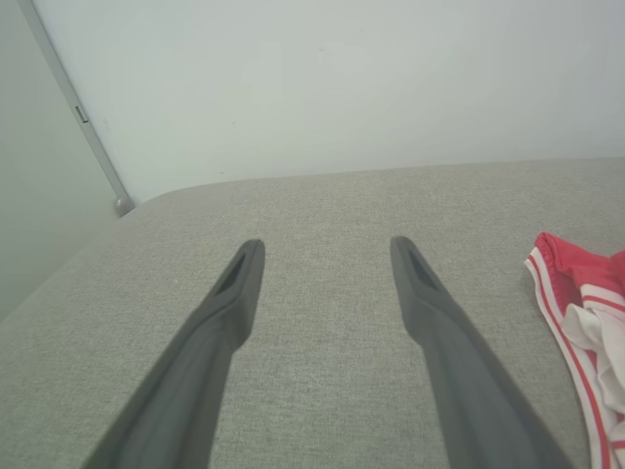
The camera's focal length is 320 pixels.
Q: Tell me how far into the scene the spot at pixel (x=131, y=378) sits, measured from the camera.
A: It's 0.234 m away.
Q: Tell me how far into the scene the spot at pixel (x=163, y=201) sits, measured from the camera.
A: It's 0.511 m away.
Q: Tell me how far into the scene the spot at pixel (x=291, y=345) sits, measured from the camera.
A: It's 0.231 m away.
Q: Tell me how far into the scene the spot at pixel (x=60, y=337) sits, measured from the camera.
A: It's 0.288 m away.
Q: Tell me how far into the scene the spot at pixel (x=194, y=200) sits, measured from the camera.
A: It's 0.486 m away.
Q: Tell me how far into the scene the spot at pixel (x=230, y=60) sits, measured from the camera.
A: It's 0.621 m away.
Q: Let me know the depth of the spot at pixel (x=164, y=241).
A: Depth: 0.388 m.
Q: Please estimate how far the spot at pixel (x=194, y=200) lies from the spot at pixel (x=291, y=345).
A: It comes to 0.328 m.
